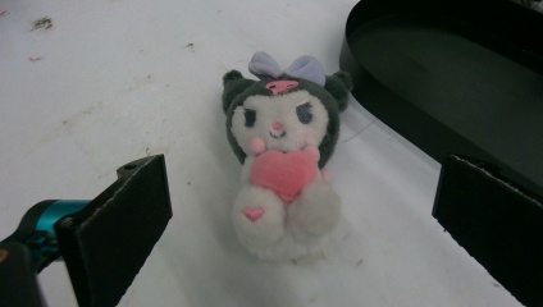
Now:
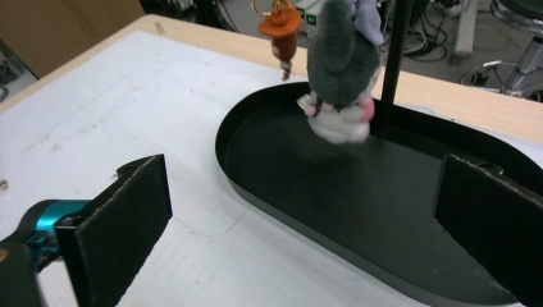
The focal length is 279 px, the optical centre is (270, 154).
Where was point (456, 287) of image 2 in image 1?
out of view
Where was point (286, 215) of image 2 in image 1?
[453, 135]
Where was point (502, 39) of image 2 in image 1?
out of view
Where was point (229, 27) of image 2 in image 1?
out of view
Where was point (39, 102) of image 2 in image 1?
out of view
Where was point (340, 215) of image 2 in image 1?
[502, 159]
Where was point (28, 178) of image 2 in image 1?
[79, 23]
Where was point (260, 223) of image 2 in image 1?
[390, 142]
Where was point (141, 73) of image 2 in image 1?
out of view
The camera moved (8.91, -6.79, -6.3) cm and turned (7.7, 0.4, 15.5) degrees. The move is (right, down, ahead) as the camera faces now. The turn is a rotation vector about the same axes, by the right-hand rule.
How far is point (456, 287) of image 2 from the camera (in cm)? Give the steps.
In image 1: out of view, so can't triangulate
Depth ≈ 19.9 cm
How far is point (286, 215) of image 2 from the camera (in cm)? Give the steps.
In image 1: (453, 135)
Lens distortion: small
With the camera's turn undone = (453, 135) rotated by (-7.7, -0.4, -15.5) degrees = (442, 125)
Shift in x = 442 - 286 = 156 px
Pixels from centre = 442 - 270 = 172 px
Depth = (focal length × move right - pixels from centre × move ahead) / shift = (279 × 8.91 - 172 × (-6.3)) / 156 = (2485.89 - (-1083.6)) / 156 = 3569.49 / 156 = 22.9 cm
